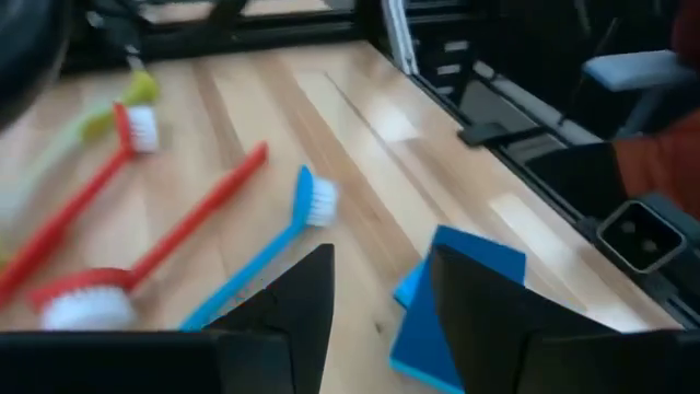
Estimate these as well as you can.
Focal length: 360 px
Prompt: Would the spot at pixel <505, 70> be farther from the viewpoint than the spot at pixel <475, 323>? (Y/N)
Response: Y.

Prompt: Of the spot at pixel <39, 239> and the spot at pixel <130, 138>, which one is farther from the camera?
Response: The spot at pixel <130, 138>.

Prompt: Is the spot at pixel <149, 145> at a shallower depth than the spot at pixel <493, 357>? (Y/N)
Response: N.

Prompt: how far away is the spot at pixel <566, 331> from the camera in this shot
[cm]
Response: About 5.7 centimetres.

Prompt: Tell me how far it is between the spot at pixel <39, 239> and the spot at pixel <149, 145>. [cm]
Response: About 11.0 centimetres.

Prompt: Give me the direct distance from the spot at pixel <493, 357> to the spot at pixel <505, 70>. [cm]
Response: About 240.6 centimetres.

